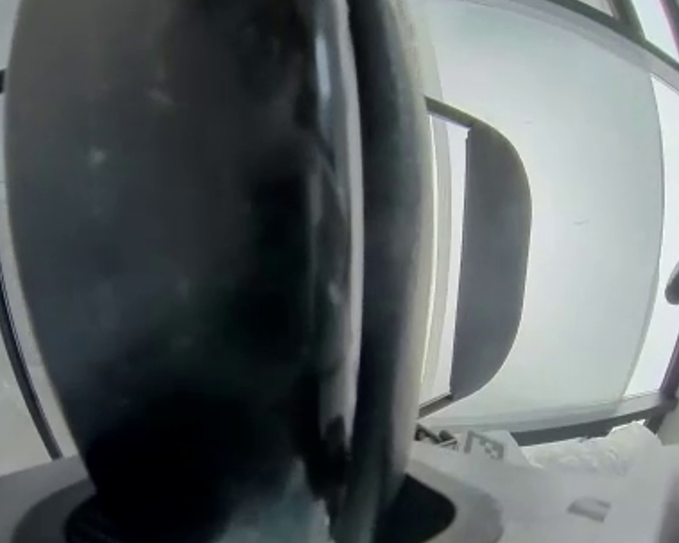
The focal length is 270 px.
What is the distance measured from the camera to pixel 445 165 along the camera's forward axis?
2.897 ft

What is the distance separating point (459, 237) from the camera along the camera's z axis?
0.915 m

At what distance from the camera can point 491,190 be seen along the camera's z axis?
1.784 feet

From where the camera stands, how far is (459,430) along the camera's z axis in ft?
3.258

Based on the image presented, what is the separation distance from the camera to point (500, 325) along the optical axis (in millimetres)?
516

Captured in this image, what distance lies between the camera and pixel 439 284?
3.067 ft

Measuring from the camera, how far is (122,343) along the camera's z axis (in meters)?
0.041

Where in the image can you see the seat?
[189, 203]
